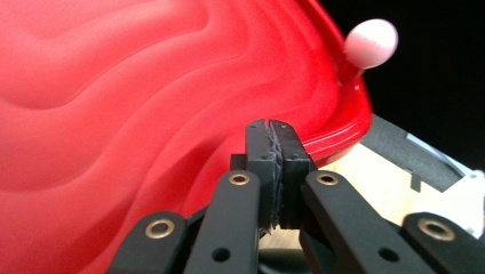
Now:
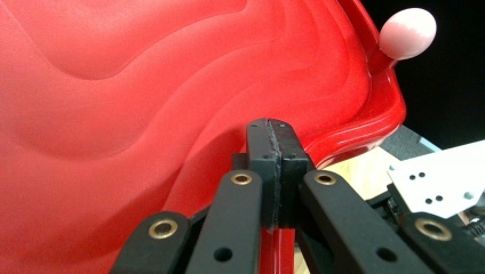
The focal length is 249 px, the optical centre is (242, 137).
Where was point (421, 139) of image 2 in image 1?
[408, 135]
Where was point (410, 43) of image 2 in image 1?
[374, 53]
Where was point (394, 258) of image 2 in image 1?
on the gripper
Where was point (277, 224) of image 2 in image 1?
moved
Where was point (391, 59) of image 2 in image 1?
[358, 69]
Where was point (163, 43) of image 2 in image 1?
[119, 68]
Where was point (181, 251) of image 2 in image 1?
on the gripper
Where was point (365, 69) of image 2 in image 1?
[334, 78]
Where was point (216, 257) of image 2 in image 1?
on the gripper
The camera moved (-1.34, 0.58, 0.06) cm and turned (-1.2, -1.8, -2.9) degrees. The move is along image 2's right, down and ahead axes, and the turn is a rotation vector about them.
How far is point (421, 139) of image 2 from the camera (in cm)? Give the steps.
Match in image 1: (408, 135)
Lens distortion: small
Without the rotation = (408, 135) rotated by (1.2, 1.8, 2.9) degrees = (420, 138)
Shift in x = 420 - 421 = -1 px, too small to triangulate
Estimated depth ≈ 152.4 cm
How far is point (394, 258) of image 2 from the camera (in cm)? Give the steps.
Match in image 1: it moves with the camera, so can't triangulate
Estimated depth ≈ 4.8 cm
